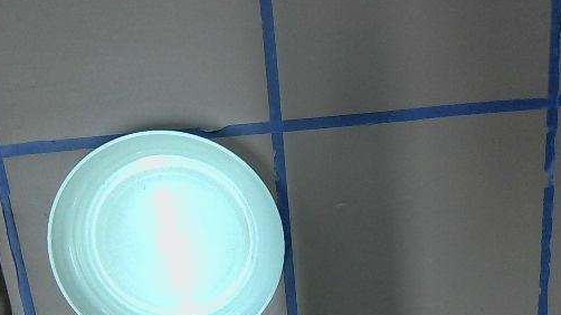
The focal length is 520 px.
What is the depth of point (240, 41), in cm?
42.6
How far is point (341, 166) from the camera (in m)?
0.46
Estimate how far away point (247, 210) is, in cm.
45.0
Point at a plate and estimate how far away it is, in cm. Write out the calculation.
Pixel: (165, 232)
Opposite edges: (49, 233), (283, 250)
Apparent span = √((283 - 49)² + (250 - 233)²) = 235 px
True span ≈ 19.7 cm
Distance = focal length × true span / apparent span = 520 × 19.7 / 235 = 43.6 cm
